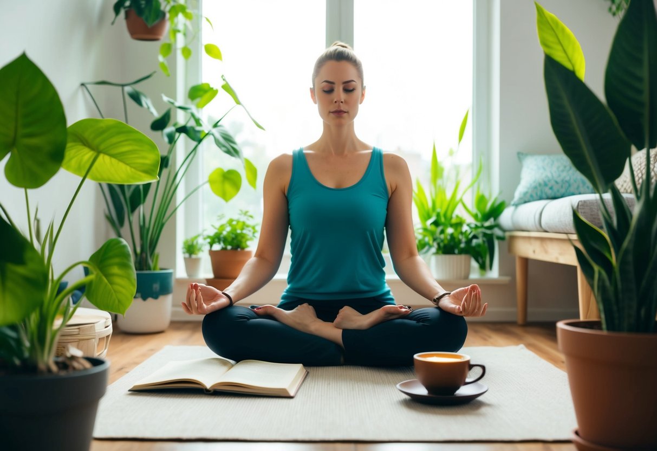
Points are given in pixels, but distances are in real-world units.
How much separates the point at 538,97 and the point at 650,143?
2458 mm

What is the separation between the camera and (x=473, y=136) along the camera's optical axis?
3.60m

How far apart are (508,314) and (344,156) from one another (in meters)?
1.59

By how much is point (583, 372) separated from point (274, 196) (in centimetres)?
143

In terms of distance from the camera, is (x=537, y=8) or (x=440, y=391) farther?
(x=440, y=391)

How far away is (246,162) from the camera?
298 cm

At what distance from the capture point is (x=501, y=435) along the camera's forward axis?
1.27 metres

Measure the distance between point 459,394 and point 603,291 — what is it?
53 cm

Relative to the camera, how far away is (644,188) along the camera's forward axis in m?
1.03

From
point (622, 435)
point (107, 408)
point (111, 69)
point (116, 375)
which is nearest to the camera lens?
point (622, 435)

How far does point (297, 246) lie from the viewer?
88.7 inches

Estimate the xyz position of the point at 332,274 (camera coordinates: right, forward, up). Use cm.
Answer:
(2, 215, -17)

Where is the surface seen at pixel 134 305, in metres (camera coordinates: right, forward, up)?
(-0.89, 2.82, -0.37)

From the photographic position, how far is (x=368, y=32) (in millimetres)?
3592

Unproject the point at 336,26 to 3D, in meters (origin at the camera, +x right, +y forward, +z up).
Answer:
(0.04, 3.54, 1.15)

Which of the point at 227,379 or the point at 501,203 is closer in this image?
the point at 227,379

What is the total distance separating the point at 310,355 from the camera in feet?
6.32

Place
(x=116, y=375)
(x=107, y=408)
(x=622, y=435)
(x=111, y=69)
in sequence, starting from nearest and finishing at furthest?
(x=622, y=435) < (x=107, y=408) < (x=116, y=375) < (x=111, y=69)

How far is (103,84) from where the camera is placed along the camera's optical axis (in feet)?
9.68

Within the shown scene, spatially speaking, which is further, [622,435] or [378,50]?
[378,50]

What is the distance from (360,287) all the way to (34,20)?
1.65 m

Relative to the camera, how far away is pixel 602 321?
111 cm

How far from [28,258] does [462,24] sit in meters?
3.19
